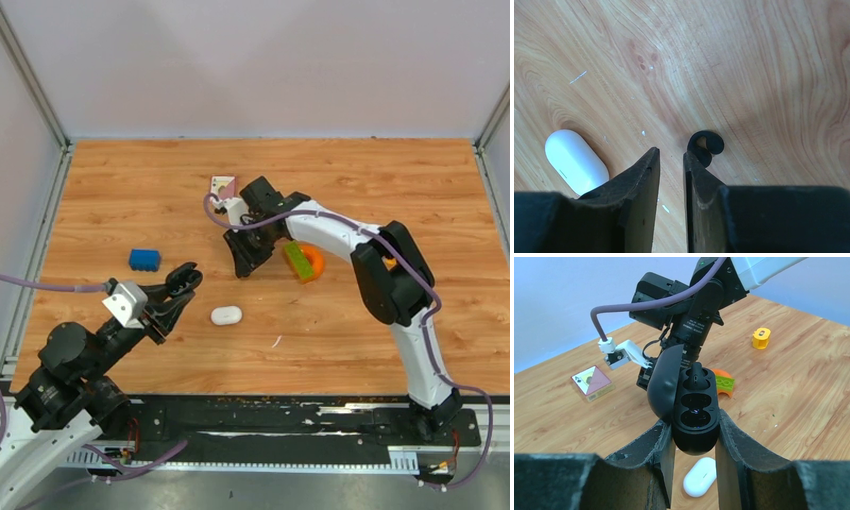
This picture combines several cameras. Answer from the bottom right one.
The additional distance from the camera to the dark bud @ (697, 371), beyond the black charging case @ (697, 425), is 1.0 in.
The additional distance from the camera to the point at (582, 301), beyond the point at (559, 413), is 6.1 in.
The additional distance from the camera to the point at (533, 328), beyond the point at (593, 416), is 5.0 in.
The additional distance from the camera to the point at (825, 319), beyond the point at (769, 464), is 25.1 in.
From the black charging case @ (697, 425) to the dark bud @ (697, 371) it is 1.5 in.
